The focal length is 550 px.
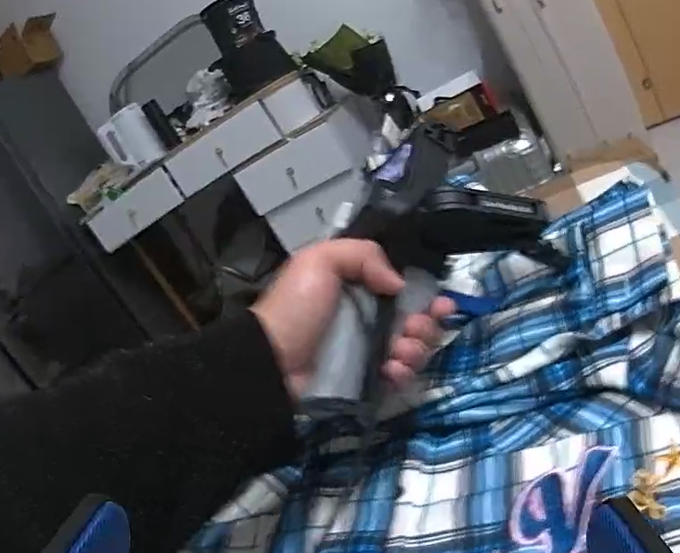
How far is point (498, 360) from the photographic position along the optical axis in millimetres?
342

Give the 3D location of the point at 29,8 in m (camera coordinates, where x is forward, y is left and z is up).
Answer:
(1.776, 1.235, 1.106)

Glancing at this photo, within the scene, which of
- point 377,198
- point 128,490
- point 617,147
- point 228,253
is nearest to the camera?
point 128,490

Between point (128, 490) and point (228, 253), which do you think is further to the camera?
point (228, 253)

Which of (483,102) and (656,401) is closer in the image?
(656,401)

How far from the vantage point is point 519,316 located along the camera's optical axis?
1.177ft

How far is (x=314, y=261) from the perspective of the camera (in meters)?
0.303

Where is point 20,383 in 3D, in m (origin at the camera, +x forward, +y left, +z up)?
(2.202, 1.470, -0.450)

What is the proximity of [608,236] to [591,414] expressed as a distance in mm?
117

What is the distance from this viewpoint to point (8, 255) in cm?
180.0

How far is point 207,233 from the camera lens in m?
1.983

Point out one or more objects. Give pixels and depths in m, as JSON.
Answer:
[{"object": "embroidered letter", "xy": [559, 511], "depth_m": 0.241}]

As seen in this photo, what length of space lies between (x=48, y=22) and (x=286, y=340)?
6.914 feet

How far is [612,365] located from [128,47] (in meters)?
2.001

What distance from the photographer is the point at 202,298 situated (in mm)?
1874

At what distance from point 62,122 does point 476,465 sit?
2017 mm

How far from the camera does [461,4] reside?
1.548 m

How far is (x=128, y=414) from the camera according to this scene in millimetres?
228
